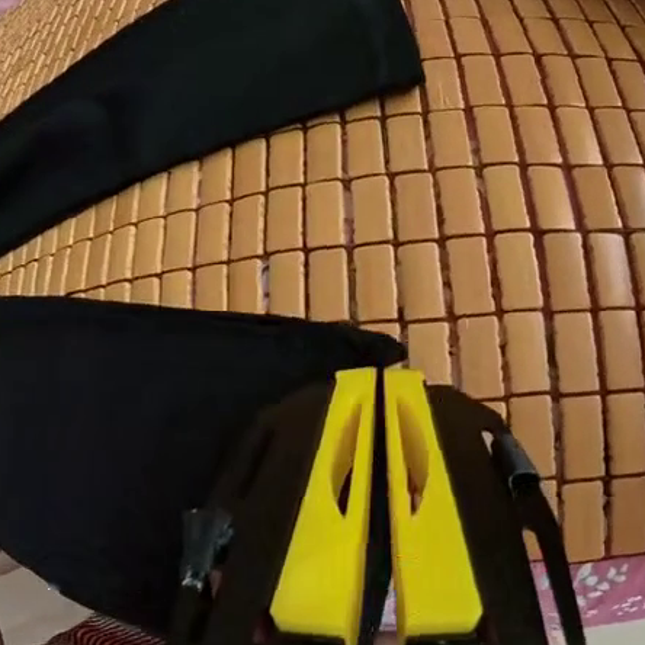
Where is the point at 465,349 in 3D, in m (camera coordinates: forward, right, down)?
(0.196, 0.072, 0.013)

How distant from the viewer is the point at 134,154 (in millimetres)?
293

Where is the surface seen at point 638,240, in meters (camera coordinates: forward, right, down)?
(0.176, 0.168, -0.050)

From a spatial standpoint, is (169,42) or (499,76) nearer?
(499,76)

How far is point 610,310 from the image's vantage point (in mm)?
177

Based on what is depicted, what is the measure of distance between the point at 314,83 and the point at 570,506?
11.67 inches

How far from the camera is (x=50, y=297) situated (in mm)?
298

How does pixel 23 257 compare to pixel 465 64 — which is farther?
pixel 23 257

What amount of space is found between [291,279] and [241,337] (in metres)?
0.04

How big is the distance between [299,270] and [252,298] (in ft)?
0.11

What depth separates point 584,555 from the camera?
0.507ft

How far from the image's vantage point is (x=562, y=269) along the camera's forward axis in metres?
0.19

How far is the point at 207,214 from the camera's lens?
26.0 cm

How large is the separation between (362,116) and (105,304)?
0.699 feet

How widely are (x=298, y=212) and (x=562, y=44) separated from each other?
8.39 inches

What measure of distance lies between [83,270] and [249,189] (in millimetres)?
151

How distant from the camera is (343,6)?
0.860 ft

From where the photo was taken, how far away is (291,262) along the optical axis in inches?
9.17

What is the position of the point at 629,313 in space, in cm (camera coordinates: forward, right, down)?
(17.2, 15.7, -0.9)

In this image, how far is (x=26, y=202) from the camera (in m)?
0.34
